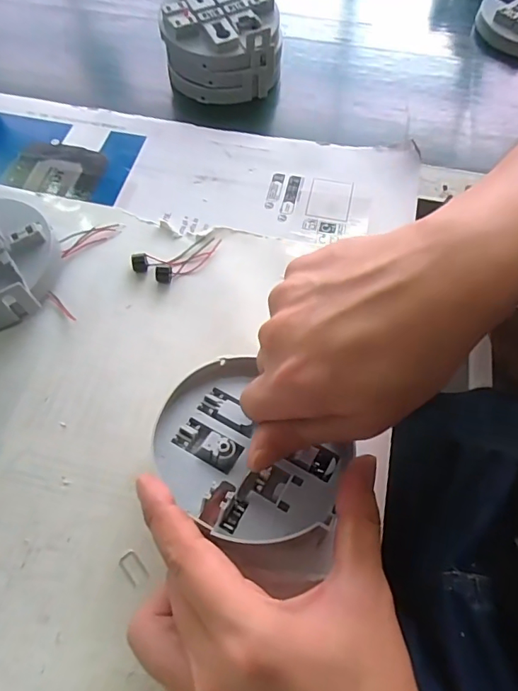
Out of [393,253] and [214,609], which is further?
[393,253]

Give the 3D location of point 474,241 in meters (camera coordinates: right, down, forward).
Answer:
(0.091, -0.044, 0.208)

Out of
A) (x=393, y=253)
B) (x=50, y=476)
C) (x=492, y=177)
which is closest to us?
(x=393, y=253)

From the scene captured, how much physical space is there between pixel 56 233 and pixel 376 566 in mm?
299

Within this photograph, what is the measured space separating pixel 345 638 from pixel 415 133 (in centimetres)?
53.4

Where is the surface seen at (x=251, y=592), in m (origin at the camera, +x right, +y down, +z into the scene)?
(-0.003, 0.095, 0.190)

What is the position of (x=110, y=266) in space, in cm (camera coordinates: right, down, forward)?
(-10.3, -5.4, 34.0)

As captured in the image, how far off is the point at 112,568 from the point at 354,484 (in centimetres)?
13.2

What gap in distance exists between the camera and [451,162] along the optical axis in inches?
22.21

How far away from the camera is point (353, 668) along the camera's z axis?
0.604 feet

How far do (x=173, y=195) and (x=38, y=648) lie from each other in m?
0.297

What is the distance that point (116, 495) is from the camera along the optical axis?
0.892 feet

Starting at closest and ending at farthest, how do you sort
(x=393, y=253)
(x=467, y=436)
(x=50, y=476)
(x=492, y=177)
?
(x=393, y=253)
(x=492, y=177)
(x=50, y=476)
(x=467, y=436)

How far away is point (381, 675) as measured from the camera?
0.613 feet

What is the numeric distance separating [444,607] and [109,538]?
24.4 centimetres

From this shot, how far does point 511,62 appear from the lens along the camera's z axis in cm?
48.0

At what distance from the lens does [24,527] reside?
263 mm

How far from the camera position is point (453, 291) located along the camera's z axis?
20.2cm

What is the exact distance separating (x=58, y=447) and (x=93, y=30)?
1.607ft

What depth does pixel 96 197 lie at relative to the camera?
37.7cm

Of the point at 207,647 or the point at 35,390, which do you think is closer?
the point at 207,647

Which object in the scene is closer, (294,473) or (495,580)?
(294,473)

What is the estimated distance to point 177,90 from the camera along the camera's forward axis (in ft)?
1.482
